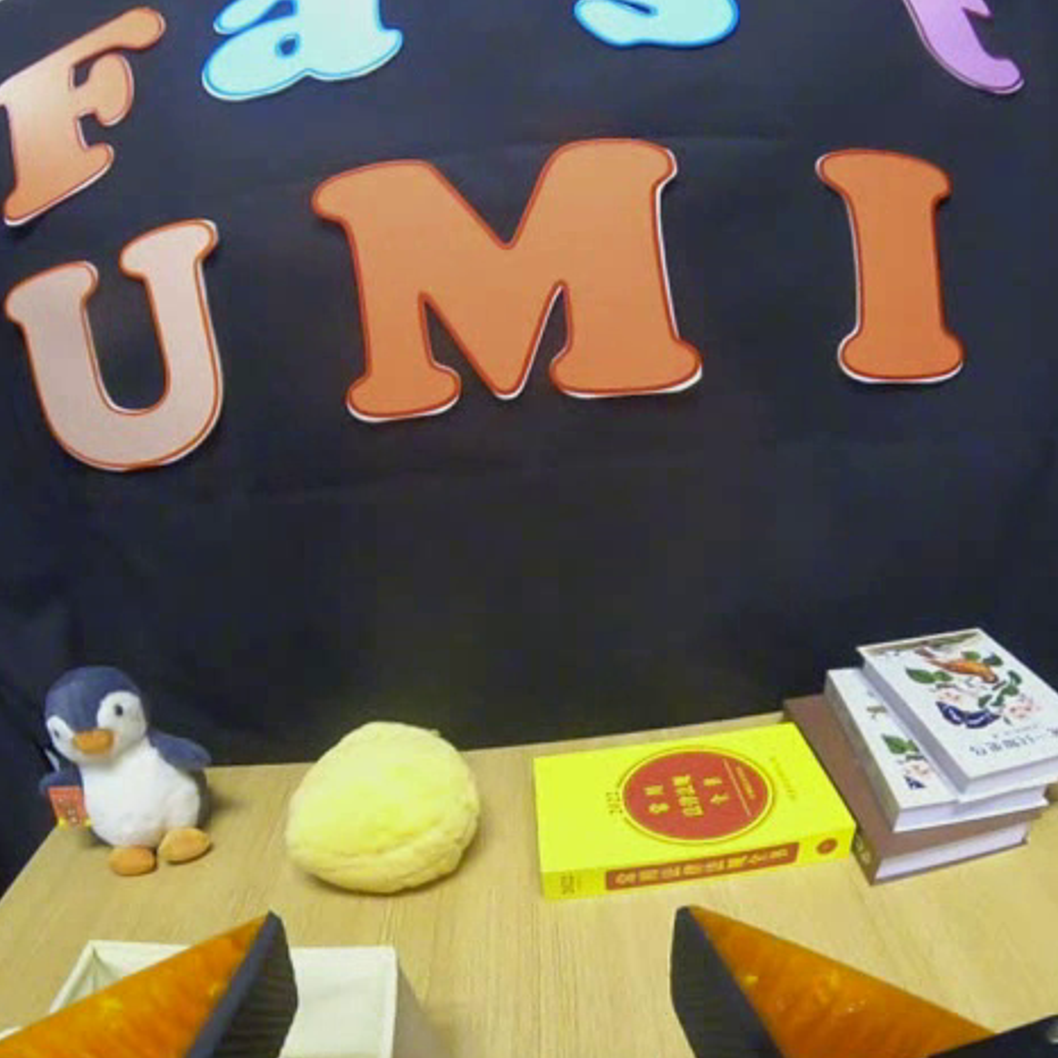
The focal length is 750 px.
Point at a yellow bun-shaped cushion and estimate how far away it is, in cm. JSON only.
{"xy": [384, 807], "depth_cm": 56.3}
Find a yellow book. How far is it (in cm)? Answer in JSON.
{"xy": [686, 807], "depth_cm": 58.9}
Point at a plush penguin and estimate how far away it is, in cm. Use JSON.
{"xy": [121, 761], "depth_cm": 63.0}
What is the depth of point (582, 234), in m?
0.634
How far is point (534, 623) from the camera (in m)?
0.826
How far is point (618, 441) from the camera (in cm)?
73.6
